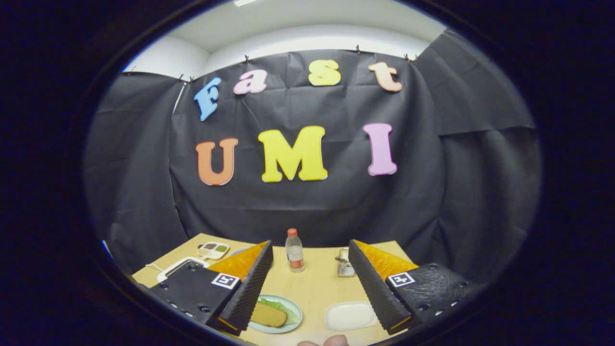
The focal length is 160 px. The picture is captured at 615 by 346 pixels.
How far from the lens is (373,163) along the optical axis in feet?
2.510

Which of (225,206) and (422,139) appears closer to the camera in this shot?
(422,139)

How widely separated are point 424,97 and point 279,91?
2.995 feet

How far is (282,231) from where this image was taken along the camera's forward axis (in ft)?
2.754

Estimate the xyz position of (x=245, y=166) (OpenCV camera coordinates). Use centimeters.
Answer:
(-38.5, -6.3, 83.4)

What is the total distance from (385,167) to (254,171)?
0.718 meters

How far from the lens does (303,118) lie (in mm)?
785

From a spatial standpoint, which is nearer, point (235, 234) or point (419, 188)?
point (419, 188)

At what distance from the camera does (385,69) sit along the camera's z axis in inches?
26.53

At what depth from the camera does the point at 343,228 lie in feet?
2.699

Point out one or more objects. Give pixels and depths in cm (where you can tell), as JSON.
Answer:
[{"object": "wooden table", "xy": [317, 284], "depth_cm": 42.0}, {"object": "pale green plate", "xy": [297, 319]}, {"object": "white compartment dish", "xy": [213, 249], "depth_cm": 58.4}]

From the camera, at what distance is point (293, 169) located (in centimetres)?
82.0

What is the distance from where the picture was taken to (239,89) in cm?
78.2

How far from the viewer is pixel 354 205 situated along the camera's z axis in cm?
80.6

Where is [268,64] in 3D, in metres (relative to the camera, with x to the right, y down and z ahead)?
(-0.301, -0.879, 0.752)

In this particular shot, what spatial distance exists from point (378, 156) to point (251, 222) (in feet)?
2.782

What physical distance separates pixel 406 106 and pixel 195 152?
1381 millimetres
